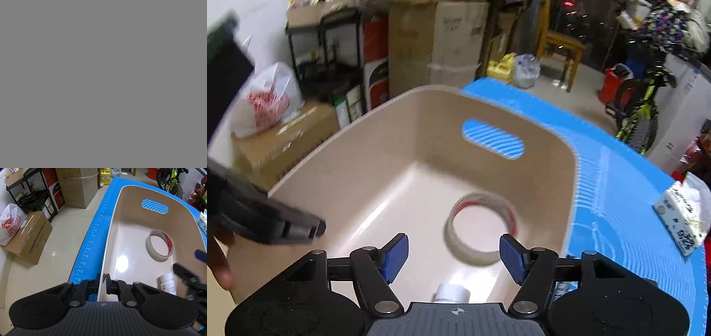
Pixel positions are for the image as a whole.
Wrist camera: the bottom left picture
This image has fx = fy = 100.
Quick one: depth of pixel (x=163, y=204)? 33.8 cm.
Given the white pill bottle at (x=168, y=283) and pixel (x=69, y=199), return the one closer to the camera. The white pill bottle at (x=168, y=283).
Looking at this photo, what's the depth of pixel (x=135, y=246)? 24.6 cm.
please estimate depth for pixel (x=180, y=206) 17.7 cm.
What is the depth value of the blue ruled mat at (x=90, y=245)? 23.1 cm.
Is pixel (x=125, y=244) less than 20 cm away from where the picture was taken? No.
